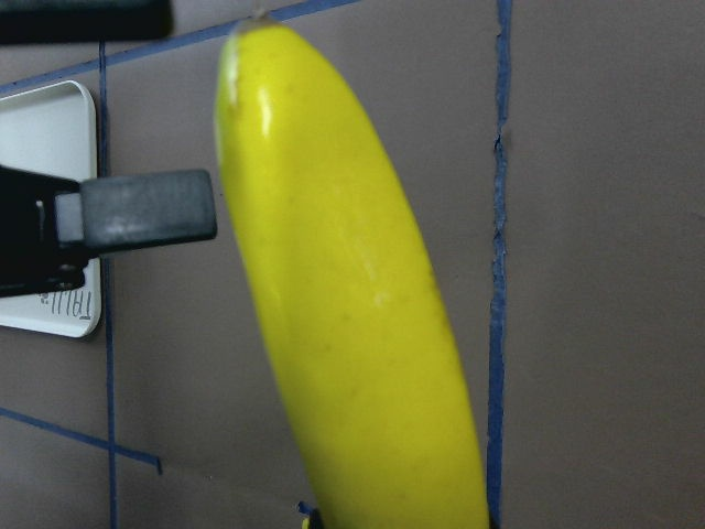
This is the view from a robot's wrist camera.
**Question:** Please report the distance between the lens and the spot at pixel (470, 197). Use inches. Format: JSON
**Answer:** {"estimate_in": 13.3}

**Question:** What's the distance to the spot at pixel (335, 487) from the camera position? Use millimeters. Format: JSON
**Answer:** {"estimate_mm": 116}

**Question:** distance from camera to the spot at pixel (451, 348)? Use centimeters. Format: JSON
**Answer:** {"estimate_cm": 11.8}

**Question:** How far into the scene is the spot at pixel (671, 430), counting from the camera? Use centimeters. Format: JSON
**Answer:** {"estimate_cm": 28.9}

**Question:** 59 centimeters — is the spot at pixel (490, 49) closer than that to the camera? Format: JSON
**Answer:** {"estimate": true}

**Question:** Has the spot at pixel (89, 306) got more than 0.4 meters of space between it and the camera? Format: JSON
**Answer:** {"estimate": true}

